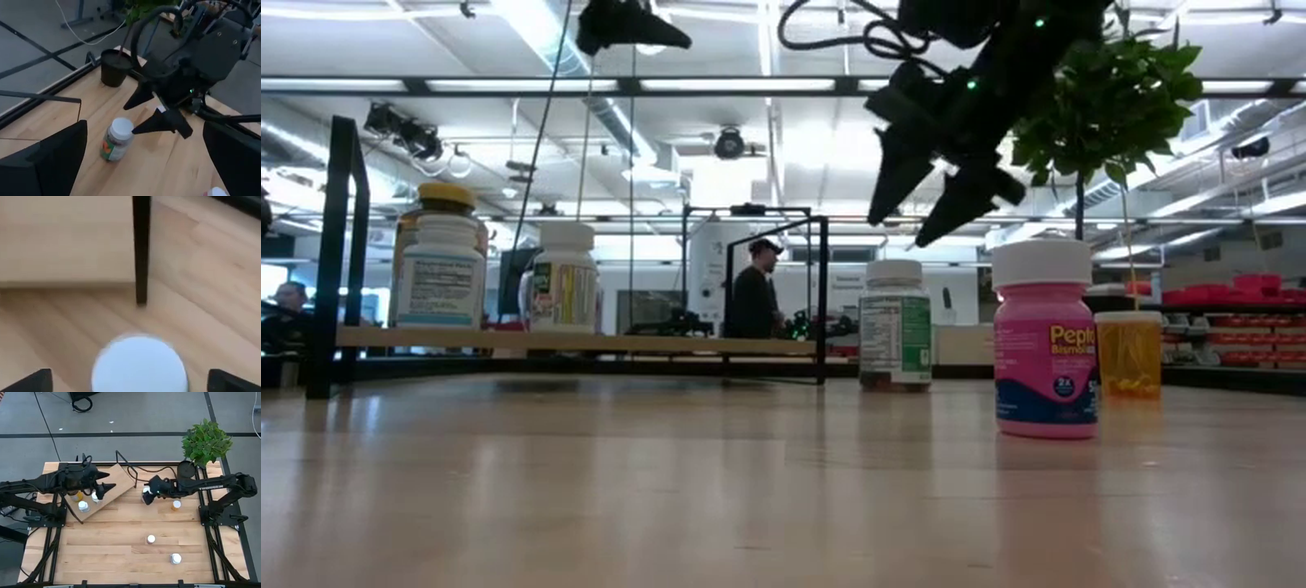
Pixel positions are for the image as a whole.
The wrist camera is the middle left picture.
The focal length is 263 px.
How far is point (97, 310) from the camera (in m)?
0.282
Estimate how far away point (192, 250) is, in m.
0.293
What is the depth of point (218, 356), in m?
0.248
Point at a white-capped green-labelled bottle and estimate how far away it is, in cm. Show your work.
Position in the image: (139, 381)
Endpoints: (91, 385), (188, 385)
Apparent span = 188 - 91 = 97 px
True span ~ 5.0 cm
Distance from the camera = focal length * true span / apparent span = 263 * 5.0 / 97 = 13.6 cm
